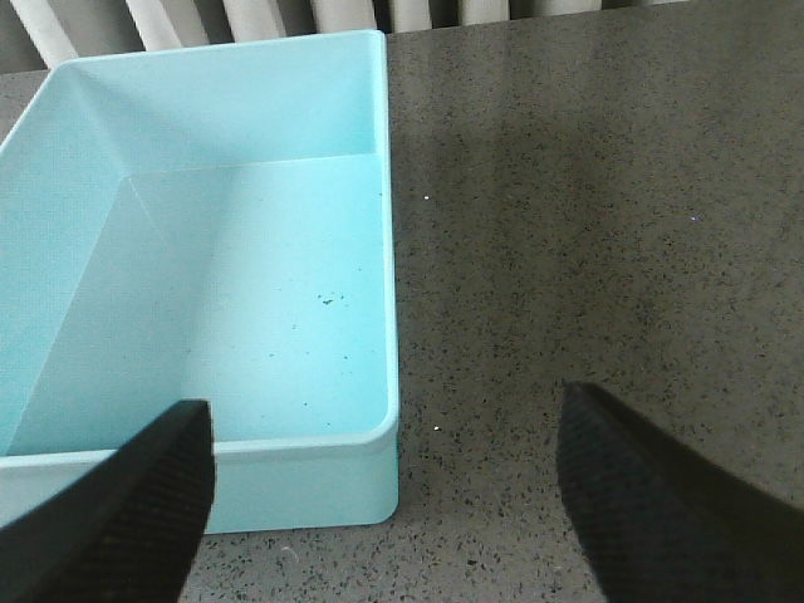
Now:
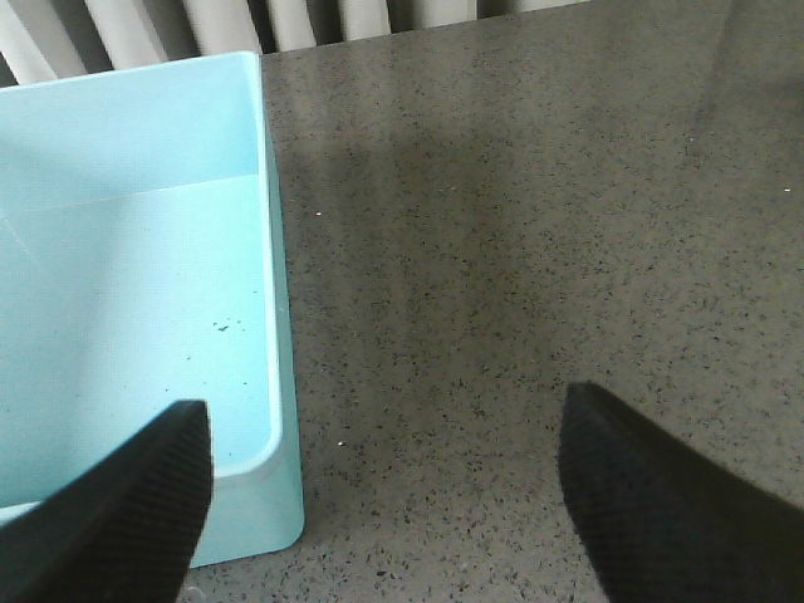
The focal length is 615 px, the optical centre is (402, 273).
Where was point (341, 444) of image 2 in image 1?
[437, 428]
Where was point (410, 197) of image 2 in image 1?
[519, 188]
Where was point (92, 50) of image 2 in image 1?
[215, 21]
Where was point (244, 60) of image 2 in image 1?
[370, 39]
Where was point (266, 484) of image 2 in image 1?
[377, 459]
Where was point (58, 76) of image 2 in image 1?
[183, 44]
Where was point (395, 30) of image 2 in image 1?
[513, 17]
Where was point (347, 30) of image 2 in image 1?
[464, 14]
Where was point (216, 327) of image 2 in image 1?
[321, 300]
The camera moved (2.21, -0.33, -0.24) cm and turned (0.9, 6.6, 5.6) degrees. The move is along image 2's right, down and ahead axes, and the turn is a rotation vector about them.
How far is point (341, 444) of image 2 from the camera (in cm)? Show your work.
Match in image 1: (437, 428)
Lens distortion: small
Without the rotation = (437, 428) rotated by (-0.9, -6.6, -5.6) degrees = (382, 437)
Shift in x = 382 - 341 = 41 px
Pixels from centre = 382 - 402 = -20 px
Depth = (focal length * move right - pixels from centre * move ahead) / shift = (615 * 2.21 - (-20) * (-0.24)) / 41 = (1359.15 - 4.8) / 41 = 1354.35 / 41 = 33.0 cm
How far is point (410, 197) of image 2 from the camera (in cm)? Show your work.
Match in image 1: (519, 188)
Lens distortion: small
Without the rotation = (519, 188) rotated by (-0.9, -6.6, -5.6) degrees = (439, 192)
Shift in x = 439 - 410 = 29 px
Pixels from centre = 439 - 402 = 37 px
Depth = (focal length * move right - pixels from centre * move ahead) / shift = (615 * 2.21 - 37 * (-0.24)) / 29 = (1359.15 - (-8.88)) / 29 = 1368.03 / 29 = 47.2 cm
